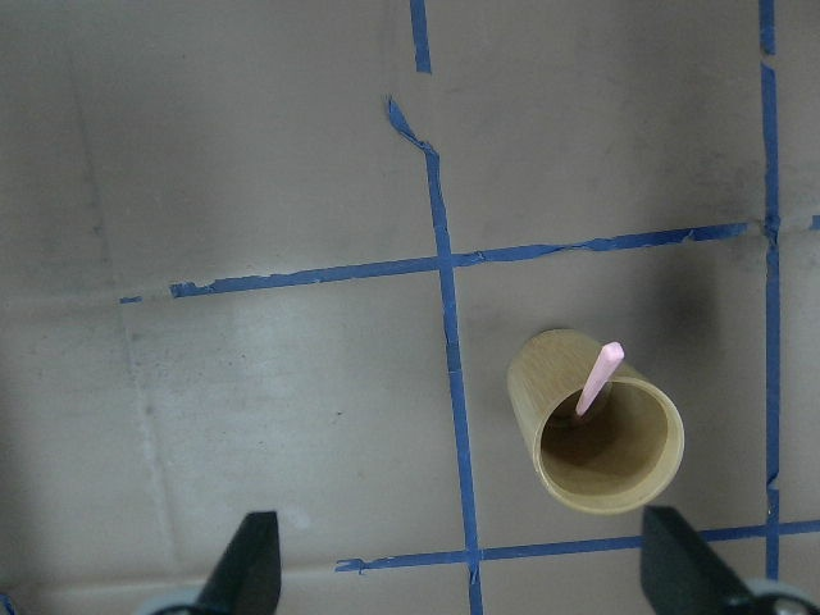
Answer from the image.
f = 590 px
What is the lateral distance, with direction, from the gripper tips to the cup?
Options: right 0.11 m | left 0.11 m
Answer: right 0.11 m
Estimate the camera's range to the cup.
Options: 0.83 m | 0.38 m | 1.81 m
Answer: 0.38 m
